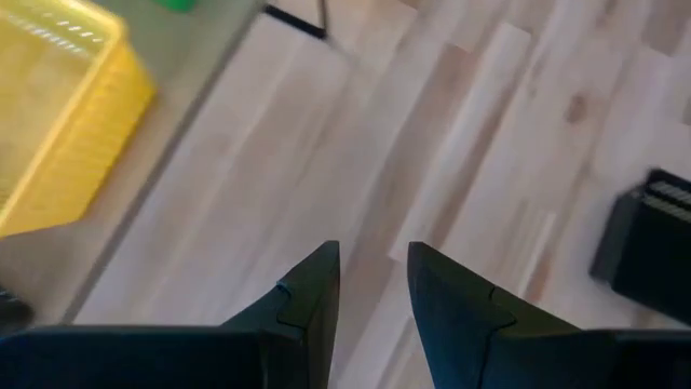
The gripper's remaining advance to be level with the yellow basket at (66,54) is 13.3 cm.
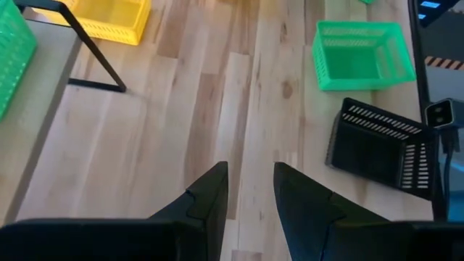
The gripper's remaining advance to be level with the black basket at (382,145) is 27.2 cm.
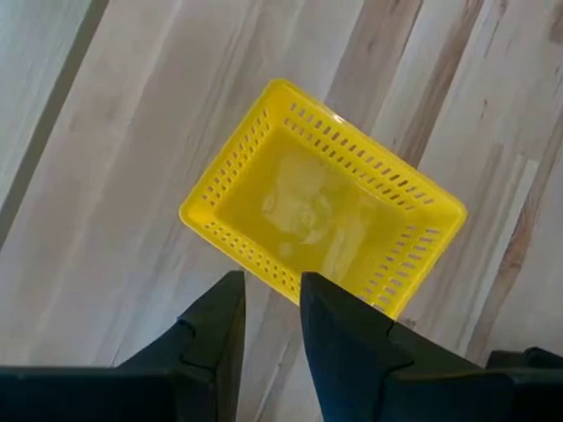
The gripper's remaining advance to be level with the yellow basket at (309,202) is 19.8 cm.
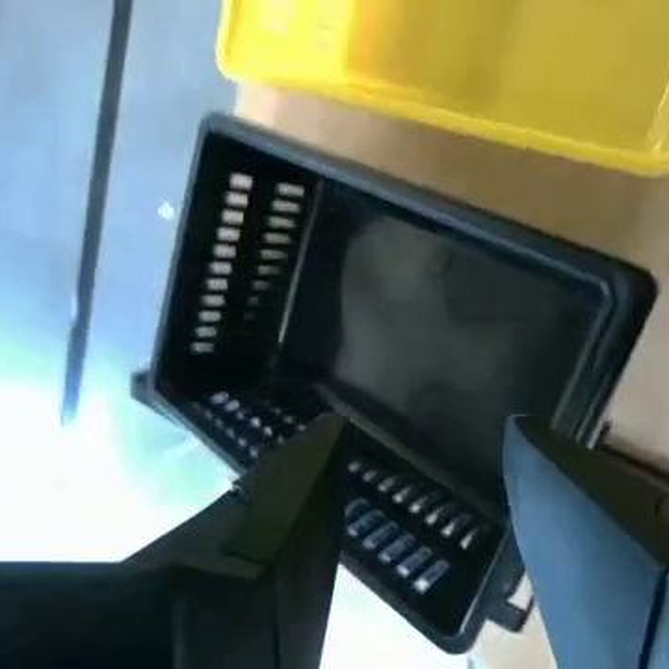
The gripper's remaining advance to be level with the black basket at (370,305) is 14.5 cm.
